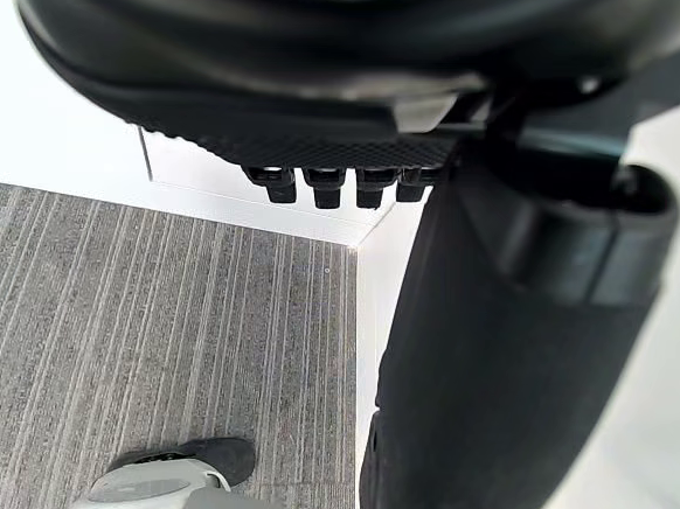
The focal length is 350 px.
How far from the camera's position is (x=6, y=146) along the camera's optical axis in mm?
500

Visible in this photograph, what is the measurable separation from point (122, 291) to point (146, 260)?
2.48 inches

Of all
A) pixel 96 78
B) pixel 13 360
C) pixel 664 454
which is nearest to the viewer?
pixel 96 78

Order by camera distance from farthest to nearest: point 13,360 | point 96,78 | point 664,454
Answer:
point 13,360 > point 664,454 > point 96,78

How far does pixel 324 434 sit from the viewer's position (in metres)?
0.587

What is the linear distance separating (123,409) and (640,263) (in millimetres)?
649

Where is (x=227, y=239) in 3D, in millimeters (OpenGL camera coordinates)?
(-214, 28, -668)

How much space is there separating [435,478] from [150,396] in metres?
0.601

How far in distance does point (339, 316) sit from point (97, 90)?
2.088 ft

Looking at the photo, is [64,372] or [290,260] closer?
[64,372]

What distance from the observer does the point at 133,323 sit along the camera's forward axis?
57.1 cm

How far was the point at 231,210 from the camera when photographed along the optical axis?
640 mm

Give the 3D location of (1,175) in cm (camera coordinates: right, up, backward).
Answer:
(-54.8, 12.8, -57.0)

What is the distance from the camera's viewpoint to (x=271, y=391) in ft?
1.937

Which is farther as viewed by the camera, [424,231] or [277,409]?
[277,409]

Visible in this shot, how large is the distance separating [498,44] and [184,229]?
0.680m

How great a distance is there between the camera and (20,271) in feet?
1.801

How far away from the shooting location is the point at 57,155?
517 mm

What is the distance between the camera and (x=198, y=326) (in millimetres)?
597

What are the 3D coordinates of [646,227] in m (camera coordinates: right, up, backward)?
(0.034, 0.003, -0.038)

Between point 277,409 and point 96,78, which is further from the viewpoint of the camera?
point 277,409

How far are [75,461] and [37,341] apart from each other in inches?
7.23

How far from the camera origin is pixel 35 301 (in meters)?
0.540
